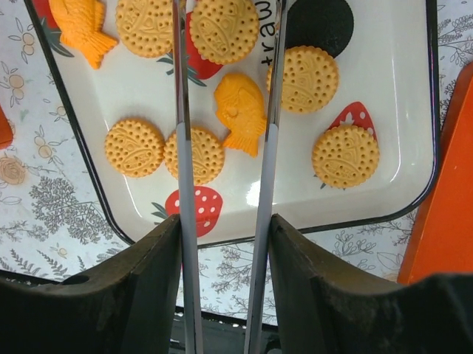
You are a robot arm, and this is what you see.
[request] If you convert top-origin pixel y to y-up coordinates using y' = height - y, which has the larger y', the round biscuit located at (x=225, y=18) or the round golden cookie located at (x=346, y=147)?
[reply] The round biscuit
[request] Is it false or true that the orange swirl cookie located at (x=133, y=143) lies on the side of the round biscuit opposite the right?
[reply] True
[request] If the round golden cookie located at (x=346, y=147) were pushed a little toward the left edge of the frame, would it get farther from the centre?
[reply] No
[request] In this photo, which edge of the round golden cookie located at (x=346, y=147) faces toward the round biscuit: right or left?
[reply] Left
